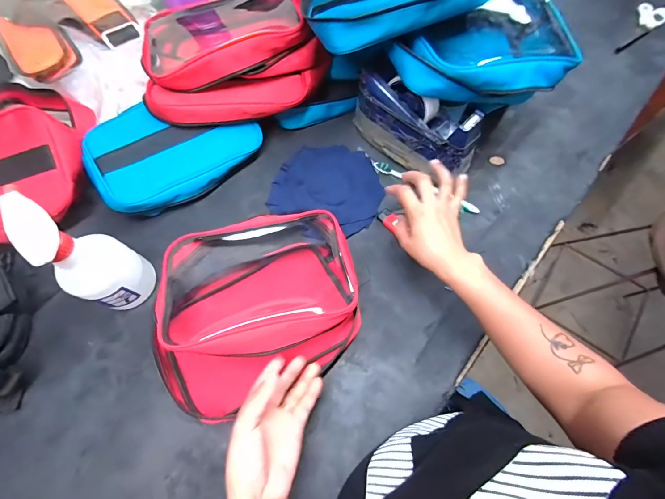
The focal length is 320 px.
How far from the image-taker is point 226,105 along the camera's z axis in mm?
489

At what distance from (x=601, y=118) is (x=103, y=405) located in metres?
0.895

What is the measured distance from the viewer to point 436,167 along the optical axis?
0.435m

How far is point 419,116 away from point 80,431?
612mm

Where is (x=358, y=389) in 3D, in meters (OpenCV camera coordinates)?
(0.034, 0.180, 0.417)

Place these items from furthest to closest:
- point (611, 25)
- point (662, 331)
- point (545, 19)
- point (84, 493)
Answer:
1. point (662, 331)
2. point (611, 25)
3. point (545, 19)
4. point (84, 493)

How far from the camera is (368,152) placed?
56.8 centimetres

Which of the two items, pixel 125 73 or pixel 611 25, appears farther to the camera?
pixel 611 25

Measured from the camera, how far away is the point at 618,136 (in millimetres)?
565

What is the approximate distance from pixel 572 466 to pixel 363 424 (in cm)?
25.4

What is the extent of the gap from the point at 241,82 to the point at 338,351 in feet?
1.342

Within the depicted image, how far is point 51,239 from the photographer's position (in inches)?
12.81

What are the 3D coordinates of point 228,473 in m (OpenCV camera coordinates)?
(-0.089, 0.192, 0.280)

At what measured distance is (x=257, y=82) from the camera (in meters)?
0.489

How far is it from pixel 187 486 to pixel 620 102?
905 mm

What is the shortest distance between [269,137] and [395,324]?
0.377 m

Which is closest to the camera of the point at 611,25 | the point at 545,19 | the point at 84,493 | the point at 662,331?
the point at 84,493

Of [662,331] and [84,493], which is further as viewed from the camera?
[662,331]

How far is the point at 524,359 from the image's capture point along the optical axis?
0.352m

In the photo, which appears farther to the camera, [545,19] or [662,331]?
[662,331]

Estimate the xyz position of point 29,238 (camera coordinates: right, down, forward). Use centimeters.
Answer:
(-29.0, -1.0, 31.1)

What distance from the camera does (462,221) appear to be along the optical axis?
19.79 inches

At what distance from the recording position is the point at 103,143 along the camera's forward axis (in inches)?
19.28
